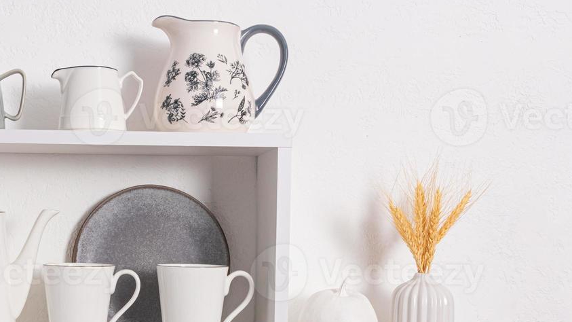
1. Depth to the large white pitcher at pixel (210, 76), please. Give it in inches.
51.9in.
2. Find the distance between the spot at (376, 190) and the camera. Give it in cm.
145.9cm.
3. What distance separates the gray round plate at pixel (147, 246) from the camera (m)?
1.436m.
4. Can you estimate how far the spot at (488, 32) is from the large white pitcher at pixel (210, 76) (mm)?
427mm.
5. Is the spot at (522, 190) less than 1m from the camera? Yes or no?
No.
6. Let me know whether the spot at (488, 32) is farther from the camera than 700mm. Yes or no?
Yes.
